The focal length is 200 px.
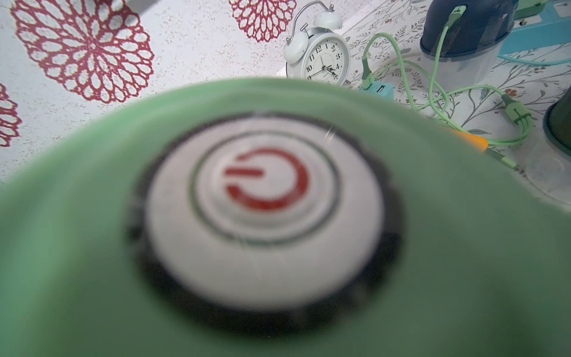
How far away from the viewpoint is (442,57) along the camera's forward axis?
0.284 meters

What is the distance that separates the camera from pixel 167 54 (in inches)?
16.97

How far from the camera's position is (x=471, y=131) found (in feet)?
0.826

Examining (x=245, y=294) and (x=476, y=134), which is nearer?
(x=245, y=294)

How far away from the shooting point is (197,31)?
0.426 m

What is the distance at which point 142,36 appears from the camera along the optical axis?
0.400 metres

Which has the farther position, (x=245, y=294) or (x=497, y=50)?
(x=497, y=50)

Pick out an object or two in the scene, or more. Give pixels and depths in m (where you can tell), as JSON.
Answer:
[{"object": "light green cable", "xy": [438, 55]}, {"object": "navy blue grinder", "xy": [463, 27], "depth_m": 0.243}]

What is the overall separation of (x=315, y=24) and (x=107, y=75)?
0.422 metres

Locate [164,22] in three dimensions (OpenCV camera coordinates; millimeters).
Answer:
(-214, -288, 398)

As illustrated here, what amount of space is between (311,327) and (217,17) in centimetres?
52.6

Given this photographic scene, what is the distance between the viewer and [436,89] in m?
0.305

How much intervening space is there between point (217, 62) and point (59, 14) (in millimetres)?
273

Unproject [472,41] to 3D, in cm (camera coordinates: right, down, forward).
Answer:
(24.6, -15.5, 24.3)

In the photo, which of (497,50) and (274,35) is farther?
(274,35)

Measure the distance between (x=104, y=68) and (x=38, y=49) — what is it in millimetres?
94

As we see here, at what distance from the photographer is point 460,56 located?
0.262 metres

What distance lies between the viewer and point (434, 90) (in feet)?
0.999
